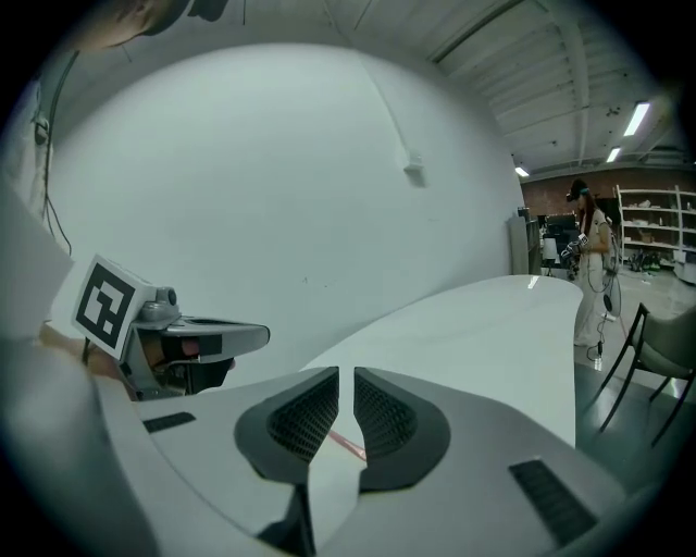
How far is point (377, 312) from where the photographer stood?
0.59m

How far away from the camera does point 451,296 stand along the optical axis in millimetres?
607

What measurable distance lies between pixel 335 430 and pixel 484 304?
58.5 centimetres

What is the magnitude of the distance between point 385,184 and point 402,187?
0.08m

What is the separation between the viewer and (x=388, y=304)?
0.60m

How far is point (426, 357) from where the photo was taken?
0.34 meters

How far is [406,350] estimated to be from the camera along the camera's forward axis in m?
0.38

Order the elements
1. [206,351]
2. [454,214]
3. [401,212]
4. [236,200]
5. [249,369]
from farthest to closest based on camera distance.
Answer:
[454,214] → [401,212] → [249,369] → [236,200] → [206,351]

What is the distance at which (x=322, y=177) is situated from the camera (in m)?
0.47

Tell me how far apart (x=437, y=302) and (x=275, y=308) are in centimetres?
57.7

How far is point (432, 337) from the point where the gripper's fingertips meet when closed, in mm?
390

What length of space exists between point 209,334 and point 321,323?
0.42 metres

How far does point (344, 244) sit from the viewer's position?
0.52 m

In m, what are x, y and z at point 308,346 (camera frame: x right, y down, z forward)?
(-0.118, 0.197, 0.513)

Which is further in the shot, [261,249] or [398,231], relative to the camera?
[398,231]

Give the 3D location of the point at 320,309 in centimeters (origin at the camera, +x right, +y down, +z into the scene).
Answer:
(-7.7, 7.5, 51.5)

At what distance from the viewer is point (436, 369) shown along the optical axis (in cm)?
29.7

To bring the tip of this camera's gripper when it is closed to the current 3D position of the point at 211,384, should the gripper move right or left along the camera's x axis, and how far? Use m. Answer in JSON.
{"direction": "left", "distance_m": 0.141}

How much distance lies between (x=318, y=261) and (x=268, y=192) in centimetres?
25.9

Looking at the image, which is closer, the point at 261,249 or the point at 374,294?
the point at 261,249

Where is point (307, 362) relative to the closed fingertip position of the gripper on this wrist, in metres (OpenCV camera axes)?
(-0.118, 0.203, 0.409)

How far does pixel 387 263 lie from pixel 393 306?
16.3cm

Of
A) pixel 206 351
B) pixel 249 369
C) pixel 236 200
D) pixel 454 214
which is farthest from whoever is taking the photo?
pixel 454 214

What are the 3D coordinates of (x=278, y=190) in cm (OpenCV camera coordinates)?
(-19.5, -28.2, 43.1)

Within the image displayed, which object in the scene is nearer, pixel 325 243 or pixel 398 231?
pixel 325 243

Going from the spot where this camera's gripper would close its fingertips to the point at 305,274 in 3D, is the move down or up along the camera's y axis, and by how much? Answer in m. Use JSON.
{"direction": "up", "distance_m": 0.087}

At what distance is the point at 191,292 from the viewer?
0.38 metres
